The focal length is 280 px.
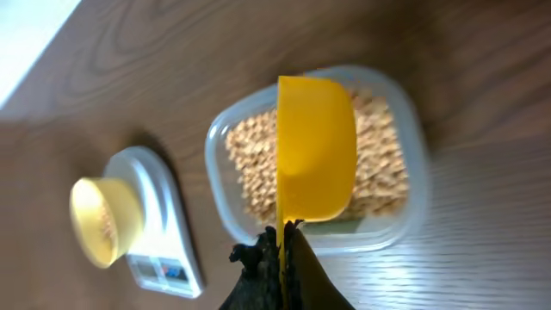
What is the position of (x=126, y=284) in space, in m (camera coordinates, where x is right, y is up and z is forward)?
(-0.276, -0.248, 0.524)

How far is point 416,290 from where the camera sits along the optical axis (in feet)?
0.76

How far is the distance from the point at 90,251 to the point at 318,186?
41.9cm

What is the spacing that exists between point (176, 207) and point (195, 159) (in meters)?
0.07

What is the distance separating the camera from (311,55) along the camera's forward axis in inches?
9.74

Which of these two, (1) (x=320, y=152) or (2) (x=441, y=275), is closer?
(1) (x=320, y=152)

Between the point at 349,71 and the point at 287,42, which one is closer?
the point at 349,71

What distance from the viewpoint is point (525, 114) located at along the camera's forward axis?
17.5 cm

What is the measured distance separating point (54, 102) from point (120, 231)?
0.41 m

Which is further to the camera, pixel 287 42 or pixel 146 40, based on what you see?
pixel 146 40

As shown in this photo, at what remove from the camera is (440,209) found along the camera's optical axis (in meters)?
0.21

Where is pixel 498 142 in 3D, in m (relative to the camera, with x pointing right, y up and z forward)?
(0.151, 0.007, 0.185)

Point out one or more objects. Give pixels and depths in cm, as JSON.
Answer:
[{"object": "yellow scoop", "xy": [314, 147], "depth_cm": 9.8}]

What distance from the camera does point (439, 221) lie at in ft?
0.70

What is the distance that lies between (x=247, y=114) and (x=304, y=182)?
0.13 m

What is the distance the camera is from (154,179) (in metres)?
0.36

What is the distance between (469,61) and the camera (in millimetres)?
186

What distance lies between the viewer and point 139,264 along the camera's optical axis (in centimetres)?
44.6
